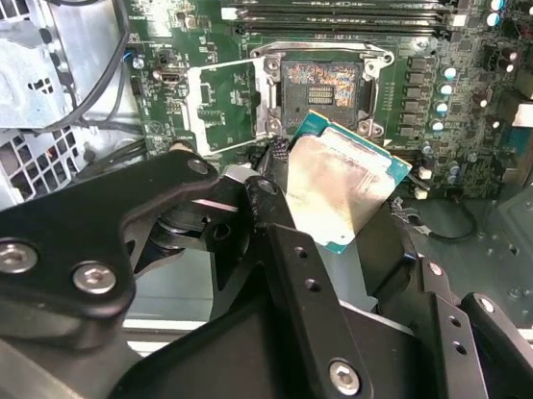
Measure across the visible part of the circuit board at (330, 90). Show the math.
Physical size ≈ 28.4 cm
Edge pixels: (134, 90), (513, 90)
Size in pixels = 513 - 134 = 379 px
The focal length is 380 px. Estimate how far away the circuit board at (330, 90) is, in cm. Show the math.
Distance = focal length × physical size / size in pixels = 380 × 28.4 / 379 = 28.5 cm
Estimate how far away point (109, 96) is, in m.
0.308
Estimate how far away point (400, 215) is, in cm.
14.6
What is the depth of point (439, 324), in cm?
8.8
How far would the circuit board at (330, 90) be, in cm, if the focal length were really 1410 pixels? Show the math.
Distance = focal length × physical size / size in pixels = 1410 × 28.4 / 379 = 105.7 cm
